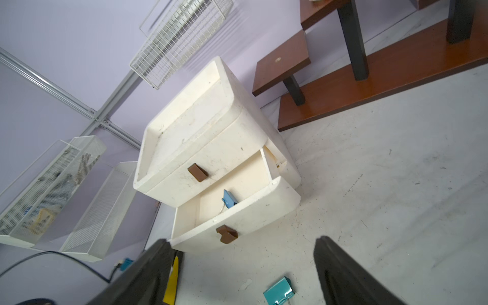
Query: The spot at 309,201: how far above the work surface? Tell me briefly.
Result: The spot at 309,201 is 0.000 m above the work surface.
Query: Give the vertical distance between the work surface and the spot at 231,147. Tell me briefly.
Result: Measured up from the work surface, the spot at 231,147 is at 0.194 m.
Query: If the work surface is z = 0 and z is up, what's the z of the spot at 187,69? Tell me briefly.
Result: The spot at 187,69 is 0.271 m above the work surface.
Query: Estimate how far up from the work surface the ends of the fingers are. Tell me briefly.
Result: The fingertips are 0.272 m off the work surface.
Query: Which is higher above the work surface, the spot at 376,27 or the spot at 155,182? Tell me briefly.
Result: The one that's higher is the spot at 155,182.
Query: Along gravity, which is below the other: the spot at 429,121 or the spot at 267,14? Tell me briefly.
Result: The one that's lower is the spot at 429,121.
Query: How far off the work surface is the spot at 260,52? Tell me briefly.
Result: The spot at 260,52 is 0.167 m above the work surface.
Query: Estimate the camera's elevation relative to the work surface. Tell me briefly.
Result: The camera is 0.354 m above the work surface.
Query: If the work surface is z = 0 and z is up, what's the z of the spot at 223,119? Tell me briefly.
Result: Measured up from the work surface, the spot at 223,119 is at 0.243 m.
